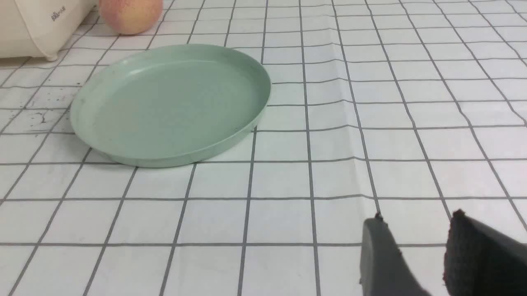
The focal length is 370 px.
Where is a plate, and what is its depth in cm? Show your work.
Position in the image: (167, 108)
Edge pixels: (73, 127), (270, 84)
Size in the image = √((270 − 73)² + (127 − 84)²) = 202 px
Real size ≈ 18.4 cm
Distance from the camera = focal length × real size / size in the image = 370 × 18.4 / 202 = 33.7 cm
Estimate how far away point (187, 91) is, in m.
0.390
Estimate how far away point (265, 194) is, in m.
0.288
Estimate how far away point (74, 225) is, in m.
0.277
